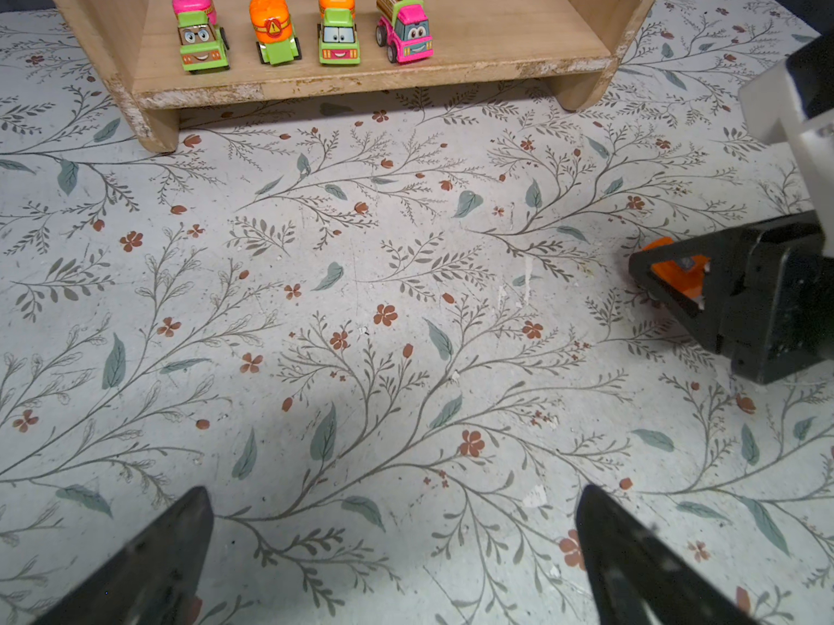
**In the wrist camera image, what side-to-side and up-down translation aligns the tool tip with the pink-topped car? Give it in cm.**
right by 1.0 cm / up by 13.0 cm

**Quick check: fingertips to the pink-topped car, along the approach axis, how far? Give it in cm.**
25.6 cm

